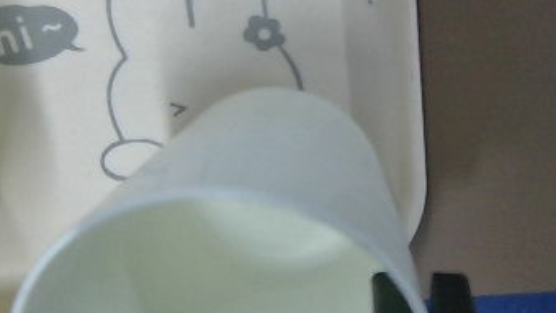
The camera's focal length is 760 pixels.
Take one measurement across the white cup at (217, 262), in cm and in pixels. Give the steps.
True size: about 7.1 cm
Endpoints: (39, 264), (411, 260)
Apparent size = sqrt((411 - 39)^2 + (264 - 260)^2) = 372 px
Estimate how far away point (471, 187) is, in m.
0.22
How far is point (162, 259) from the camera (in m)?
0.20
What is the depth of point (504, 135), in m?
0.21
